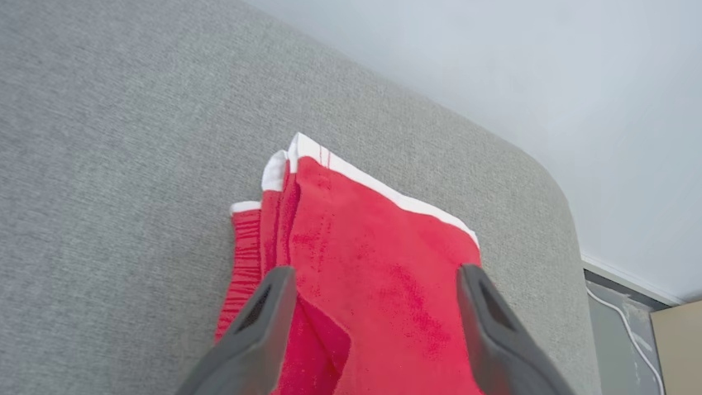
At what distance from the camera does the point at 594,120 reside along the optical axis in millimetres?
487

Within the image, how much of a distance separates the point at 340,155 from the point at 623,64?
1.181ft

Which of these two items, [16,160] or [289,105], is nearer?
[16,160]

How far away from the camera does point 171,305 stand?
0.582 feet

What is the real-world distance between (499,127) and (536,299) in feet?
0.969

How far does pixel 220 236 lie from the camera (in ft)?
0.659

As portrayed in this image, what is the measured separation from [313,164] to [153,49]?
0.410 feet

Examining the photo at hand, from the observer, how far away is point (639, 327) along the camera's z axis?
84.2 centimetres

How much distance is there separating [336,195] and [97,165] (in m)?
0.108

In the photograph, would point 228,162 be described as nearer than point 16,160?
No

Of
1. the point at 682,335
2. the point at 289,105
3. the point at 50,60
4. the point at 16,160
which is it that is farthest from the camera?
the point at 682,335

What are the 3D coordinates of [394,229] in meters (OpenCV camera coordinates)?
(0.021, 0.015, 0.190)

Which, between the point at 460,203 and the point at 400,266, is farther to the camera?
the point at 460,203

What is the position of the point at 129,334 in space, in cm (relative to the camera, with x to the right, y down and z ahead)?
(-8.9, 5.5, 16.6)

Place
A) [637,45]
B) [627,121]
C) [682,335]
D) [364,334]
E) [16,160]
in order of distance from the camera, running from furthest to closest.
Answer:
[682,335] > [627,121] > [637,45] > [16,160] > [364,334]

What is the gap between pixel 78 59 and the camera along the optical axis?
21.4 centimetres

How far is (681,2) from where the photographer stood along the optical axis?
36.4cm

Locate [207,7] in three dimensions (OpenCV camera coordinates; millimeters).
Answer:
(-91, -121, 278)

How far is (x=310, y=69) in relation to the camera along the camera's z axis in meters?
0.291

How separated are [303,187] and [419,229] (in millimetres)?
67

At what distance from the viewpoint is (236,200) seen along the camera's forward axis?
213 millimetres

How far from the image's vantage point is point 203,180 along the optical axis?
211 millimetres

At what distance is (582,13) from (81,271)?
454 millimetres
